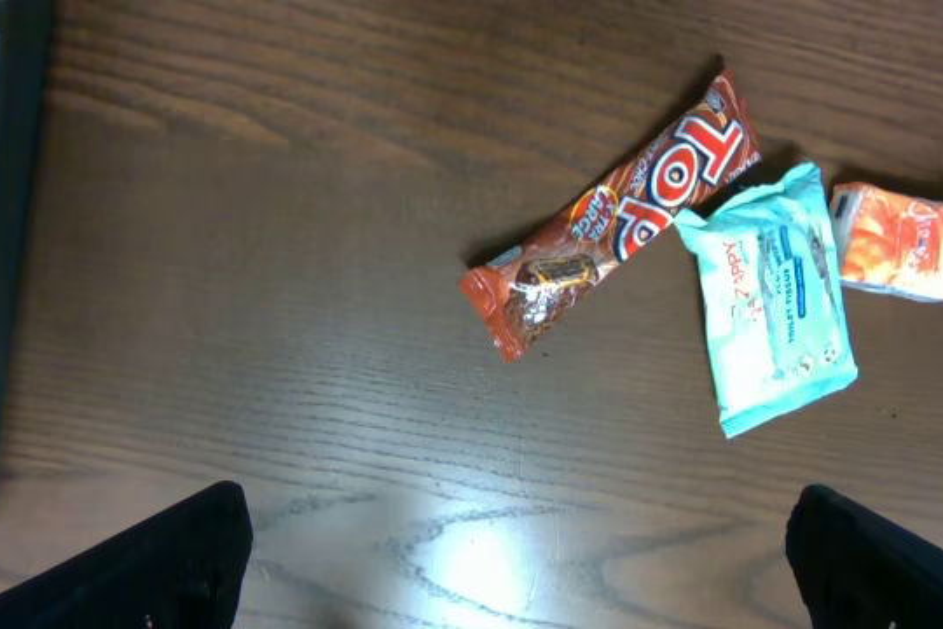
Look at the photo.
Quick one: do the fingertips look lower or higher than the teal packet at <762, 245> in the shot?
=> lower
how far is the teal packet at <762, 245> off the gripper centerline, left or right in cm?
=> 12.2 right
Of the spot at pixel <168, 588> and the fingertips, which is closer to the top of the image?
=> the fingertips
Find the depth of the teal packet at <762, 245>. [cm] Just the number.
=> 27.9
